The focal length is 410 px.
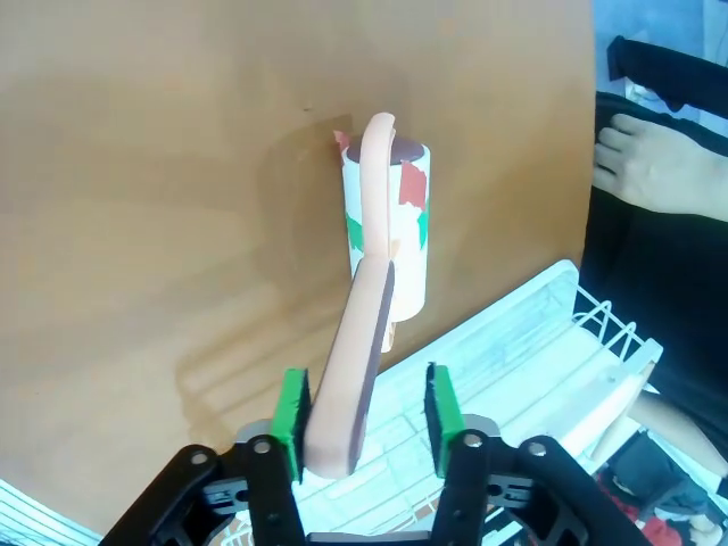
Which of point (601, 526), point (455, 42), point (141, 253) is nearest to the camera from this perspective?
point (601, 526)

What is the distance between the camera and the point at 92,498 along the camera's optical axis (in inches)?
10.65

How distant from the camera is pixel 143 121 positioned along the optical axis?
0.168 meters

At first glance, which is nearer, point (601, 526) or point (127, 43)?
point (601, 526)

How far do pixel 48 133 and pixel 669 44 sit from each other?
2660 mm

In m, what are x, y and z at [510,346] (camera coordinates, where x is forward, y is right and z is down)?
(0.421, 0.158, 0.072)

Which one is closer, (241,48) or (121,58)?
(121,58)

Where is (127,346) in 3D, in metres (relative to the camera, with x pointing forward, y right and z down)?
(0.225, -0.146, 0.042)

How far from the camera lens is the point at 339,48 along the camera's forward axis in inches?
7.67

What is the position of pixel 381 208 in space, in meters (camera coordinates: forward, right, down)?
(0.178, 0.008, -0.031)

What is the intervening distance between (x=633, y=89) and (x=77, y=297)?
2081mm

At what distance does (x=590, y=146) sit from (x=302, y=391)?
34.7 cm

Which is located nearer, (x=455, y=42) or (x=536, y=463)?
(x=536, y=463)

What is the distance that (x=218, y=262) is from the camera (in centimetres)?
22.9

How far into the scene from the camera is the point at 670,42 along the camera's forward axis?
1.572m

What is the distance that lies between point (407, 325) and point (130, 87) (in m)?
0.266

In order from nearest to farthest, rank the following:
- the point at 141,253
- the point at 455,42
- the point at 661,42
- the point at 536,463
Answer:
the point at 536,463 → the point at 141,253 → the point at 455,42 → the point at 661,42

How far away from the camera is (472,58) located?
0.767ft

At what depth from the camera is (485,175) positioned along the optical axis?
29.3 centimetres

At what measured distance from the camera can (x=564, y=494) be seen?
0.086 meters

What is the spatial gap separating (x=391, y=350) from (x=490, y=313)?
97mm

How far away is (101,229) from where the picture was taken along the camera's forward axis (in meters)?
0.184

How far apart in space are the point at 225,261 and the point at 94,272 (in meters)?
0.077
